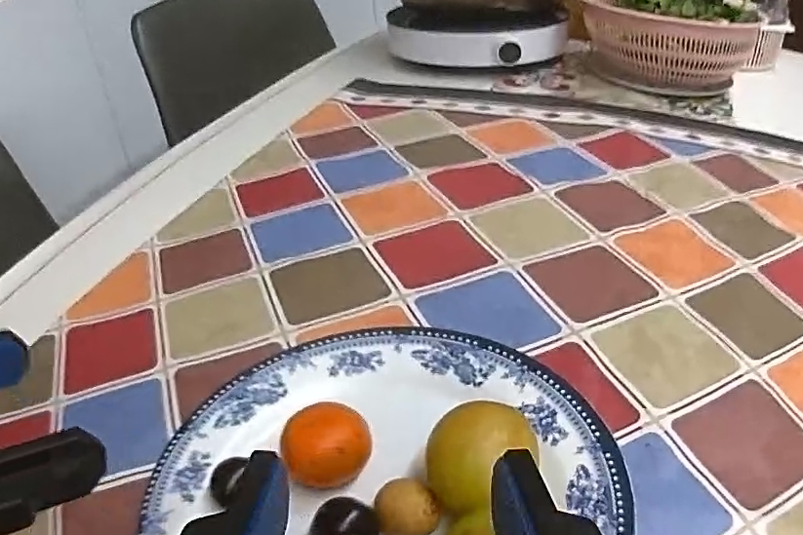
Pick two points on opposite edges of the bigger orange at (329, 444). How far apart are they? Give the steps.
Actual size ~ 4.0 cm
Endpoints: (280, 444), (371, 444)
Size in pixels = 371 - 280 = 91 px
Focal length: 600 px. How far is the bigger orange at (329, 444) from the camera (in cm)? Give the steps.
Distance = focal length * actual size / size in pixels = 600 * 4.0 / 91 = 26.4 cm
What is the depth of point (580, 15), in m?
0.703
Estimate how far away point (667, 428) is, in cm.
27.3
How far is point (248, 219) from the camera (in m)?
0.472
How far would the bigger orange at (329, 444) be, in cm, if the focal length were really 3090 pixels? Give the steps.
Distance = focal length * actual size / size in pixels = 3090 * 4.0 / 91 = 135.8 cm
